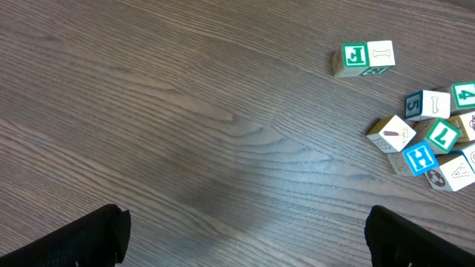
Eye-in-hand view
the pale wooden cube at [391, 133] grip opening:
38 mm
